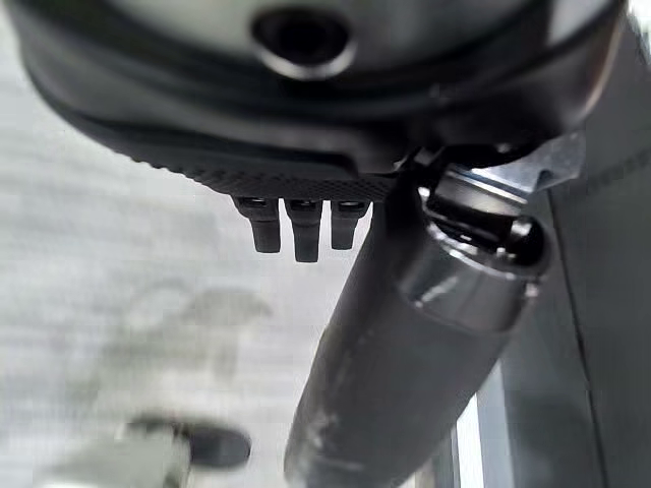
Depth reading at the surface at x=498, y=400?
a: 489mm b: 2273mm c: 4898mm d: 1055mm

a: 489mm

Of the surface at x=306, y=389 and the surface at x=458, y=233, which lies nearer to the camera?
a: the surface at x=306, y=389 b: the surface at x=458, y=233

b: the surface at x=458, y=233

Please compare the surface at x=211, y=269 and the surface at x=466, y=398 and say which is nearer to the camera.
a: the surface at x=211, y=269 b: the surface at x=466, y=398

b: the surface at x=466, y=398

